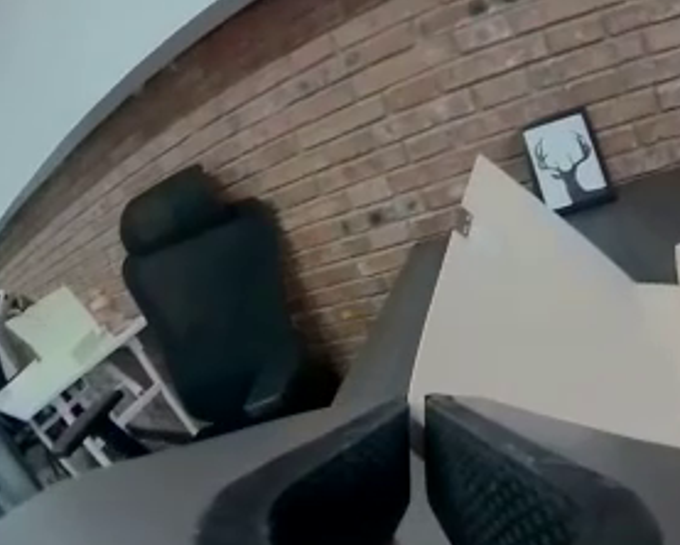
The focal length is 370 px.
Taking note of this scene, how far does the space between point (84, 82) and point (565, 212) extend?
1.250 m

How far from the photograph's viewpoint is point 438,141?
0.724 m

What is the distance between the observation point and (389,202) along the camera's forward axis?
0.832 metres

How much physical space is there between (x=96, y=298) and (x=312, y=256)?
89.9 cm

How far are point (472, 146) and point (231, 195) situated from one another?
650 millimetres

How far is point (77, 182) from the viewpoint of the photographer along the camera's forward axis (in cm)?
128.5

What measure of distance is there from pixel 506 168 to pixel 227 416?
1.002 metres

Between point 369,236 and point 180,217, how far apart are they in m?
0.500

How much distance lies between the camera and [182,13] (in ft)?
2.209

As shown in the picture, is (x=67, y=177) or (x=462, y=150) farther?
(x=67, y=177)

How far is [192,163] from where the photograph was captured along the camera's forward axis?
1.009 meters

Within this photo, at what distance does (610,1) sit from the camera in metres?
0.458

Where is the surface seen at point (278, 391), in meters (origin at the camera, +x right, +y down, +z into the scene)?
(-0.100, 0.190, 0.594)

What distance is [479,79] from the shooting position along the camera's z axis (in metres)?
0.631

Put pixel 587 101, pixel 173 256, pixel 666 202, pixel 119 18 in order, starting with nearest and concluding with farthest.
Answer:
1. pixel 666 202
2. pixel 587 101
3. pixel 119 18
4. pixel 173 256

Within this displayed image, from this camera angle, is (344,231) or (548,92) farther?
(344,231)

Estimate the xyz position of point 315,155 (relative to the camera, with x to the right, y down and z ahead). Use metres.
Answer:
(-0.063, -0.274, 0.852)

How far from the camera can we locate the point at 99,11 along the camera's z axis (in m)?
0.753

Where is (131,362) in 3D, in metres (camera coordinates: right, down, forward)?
(-0.803, 0.353, 1.374)

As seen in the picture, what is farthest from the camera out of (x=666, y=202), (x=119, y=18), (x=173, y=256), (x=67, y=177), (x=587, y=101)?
(x=67, y=177)

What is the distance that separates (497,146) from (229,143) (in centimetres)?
66.8

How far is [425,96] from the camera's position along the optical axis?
27.17 inches

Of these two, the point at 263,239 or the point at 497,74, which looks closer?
the point at 497,74
